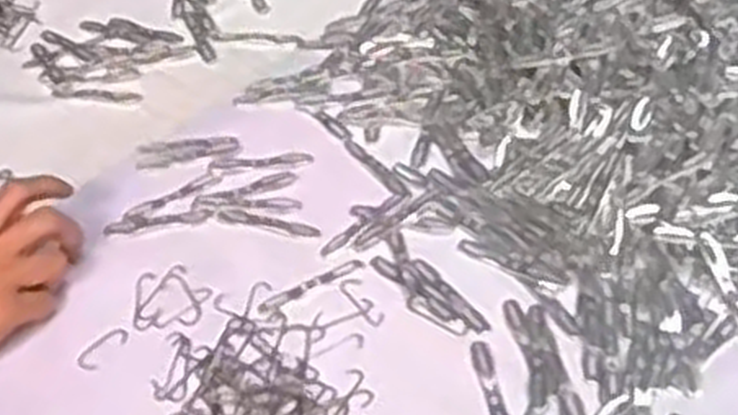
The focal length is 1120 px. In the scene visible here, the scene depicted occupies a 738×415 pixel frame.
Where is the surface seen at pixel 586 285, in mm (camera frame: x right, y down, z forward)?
(130, 46, 668)

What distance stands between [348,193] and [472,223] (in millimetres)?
87

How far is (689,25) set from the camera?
2.414 feet

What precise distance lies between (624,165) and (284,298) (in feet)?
0.753

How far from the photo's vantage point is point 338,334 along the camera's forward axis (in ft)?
2.181

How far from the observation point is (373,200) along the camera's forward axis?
28.95 inches

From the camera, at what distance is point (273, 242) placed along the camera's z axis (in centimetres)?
71.9

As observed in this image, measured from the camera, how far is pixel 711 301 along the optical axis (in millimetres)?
653

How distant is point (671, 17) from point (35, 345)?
46.1cm

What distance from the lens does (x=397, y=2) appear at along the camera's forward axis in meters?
0.866

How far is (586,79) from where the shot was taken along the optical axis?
29.19 inches

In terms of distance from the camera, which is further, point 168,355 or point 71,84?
point 71,84

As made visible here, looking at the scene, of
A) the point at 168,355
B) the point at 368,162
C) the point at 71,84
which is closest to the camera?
the point at 168,355

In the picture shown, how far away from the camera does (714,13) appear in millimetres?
734

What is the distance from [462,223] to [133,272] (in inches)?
8.33

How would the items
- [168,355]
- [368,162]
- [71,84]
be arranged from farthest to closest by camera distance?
1. [71,84]
2. [368,162]
3. [168,355]

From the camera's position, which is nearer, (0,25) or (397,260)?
(397,260)

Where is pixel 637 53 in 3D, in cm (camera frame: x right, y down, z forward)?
(17.8, -10.3, 73.8)

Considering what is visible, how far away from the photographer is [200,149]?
78.1cm

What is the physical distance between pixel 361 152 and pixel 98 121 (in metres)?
0.200

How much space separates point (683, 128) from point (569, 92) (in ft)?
0.261

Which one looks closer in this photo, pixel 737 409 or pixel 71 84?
pixel 737 409

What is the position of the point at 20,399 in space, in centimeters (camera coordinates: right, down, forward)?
(-20.3, 11.2, 65.8)
